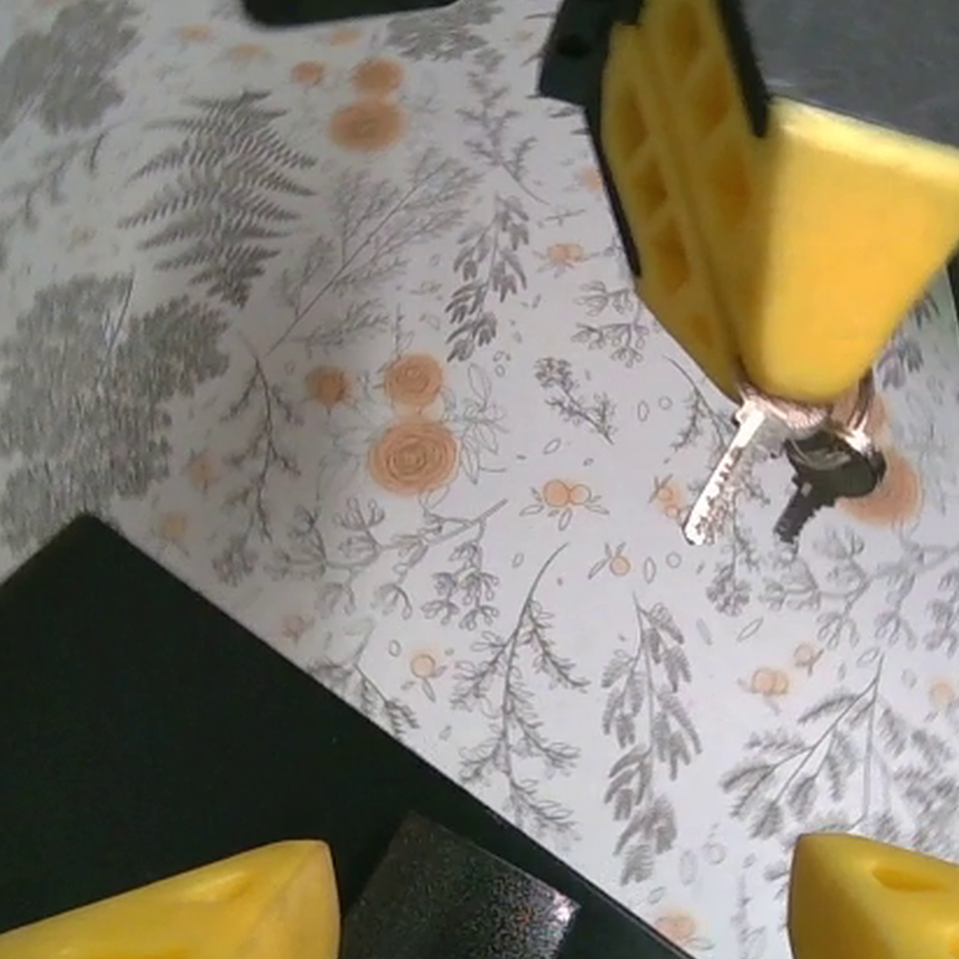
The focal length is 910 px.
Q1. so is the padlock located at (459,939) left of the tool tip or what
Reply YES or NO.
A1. YES.

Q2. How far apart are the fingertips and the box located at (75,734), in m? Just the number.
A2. 0.11

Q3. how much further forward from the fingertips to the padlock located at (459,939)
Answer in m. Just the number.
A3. 0.03

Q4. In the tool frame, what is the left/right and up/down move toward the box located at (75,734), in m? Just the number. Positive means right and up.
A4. [-0.09, -0.03]

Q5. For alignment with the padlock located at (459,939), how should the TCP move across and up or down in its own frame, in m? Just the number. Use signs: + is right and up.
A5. [-0.01, -0.04]

